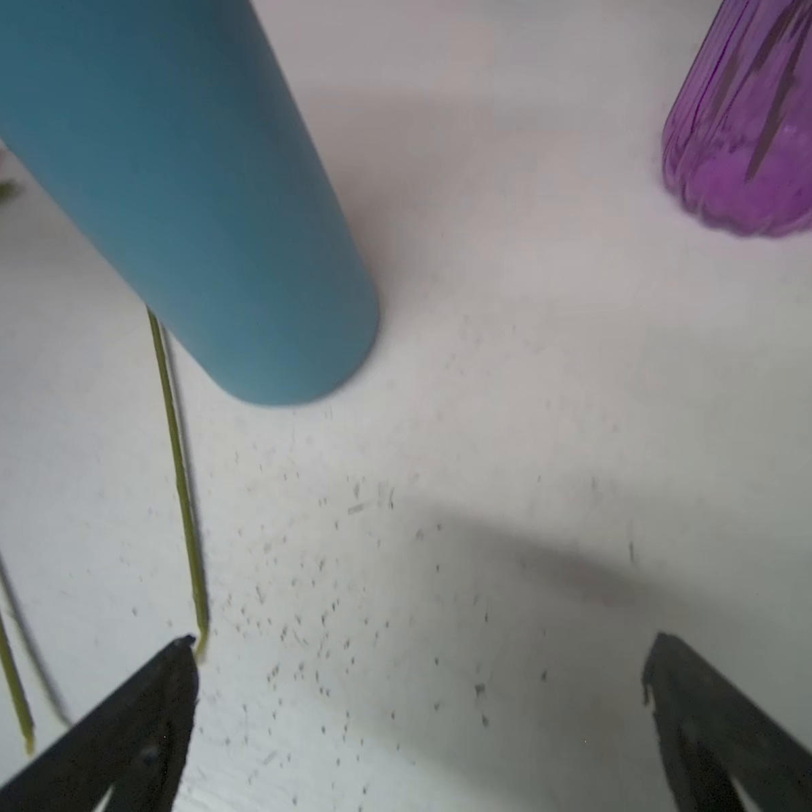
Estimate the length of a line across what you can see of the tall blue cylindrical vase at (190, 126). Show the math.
Real span ≈ 8.2 cm
Endpoints: (76, 223), (273, 57)
Span in the image = √((273 − 76)² + (223 − 57)²) = 258 px
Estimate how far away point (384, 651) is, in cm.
18.7
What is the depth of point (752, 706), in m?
0.073
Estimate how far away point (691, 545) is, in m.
0.190
